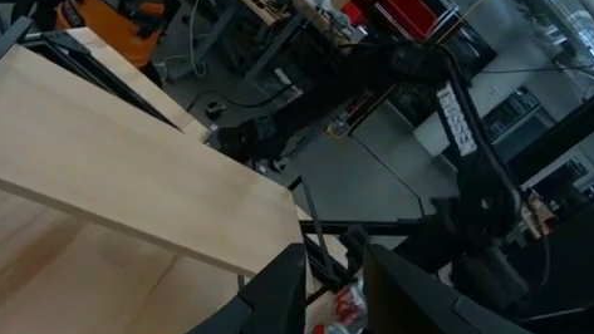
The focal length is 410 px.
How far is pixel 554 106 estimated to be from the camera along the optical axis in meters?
4.406

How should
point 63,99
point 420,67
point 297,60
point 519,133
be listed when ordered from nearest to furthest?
point 63,99, point 420,67, point 297,60, point 519,133

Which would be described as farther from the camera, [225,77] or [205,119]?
[225,77]

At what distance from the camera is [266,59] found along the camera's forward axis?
114.77 inches

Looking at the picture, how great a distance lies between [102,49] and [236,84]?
2.763 meters

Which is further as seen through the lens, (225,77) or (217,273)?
(225,77)

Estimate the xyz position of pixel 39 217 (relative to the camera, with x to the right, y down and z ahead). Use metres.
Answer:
(-0.309, 0.062, 0.486)

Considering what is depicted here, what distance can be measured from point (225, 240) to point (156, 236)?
0.086 meters

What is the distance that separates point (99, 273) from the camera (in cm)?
48.8

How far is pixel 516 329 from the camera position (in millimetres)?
61

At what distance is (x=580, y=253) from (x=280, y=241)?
271.9cm

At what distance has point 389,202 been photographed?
411.6 centimetres

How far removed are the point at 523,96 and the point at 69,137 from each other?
16.056 feet

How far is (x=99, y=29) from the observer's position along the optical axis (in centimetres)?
210.8

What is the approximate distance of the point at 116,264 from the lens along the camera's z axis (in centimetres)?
51.1

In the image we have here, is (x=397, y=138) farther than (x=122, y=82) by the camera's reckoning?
Yes

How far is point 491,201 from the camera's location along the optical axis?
457 mm

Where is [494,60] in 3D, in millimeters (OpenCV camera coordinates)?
(2194, -1173, 4567)

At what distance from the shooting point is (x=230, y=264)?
1.422 ft

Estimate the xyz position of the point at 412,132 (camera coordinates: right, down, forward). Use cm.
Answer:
(141.1, -41.3, 498.8)

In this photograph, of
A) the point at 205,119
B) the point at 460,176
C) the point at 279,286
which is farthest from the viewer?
the point at 205,119

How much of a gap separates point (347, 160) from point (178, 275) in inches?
142.31

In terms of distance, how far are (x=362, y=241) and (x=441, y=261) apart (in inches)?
4.47
